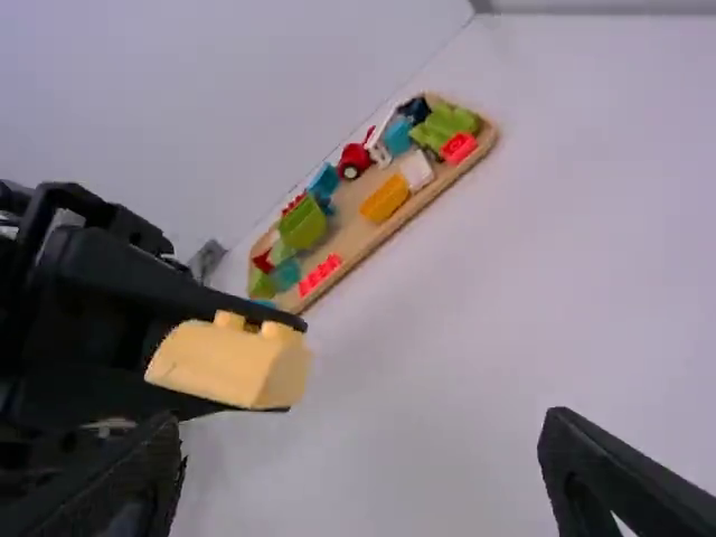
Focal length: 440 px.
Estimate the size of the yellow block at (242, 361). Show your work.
Physical size ≈ 4.4 cm
Opposite edges: (161, 344), (307, 375)
Size in the image = √((307 - 161)² + (375 - 344)²) = 149 px
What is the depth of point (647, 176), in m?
0.310
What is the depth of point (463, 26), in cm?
75.3
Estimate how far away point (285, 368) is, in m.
0.125
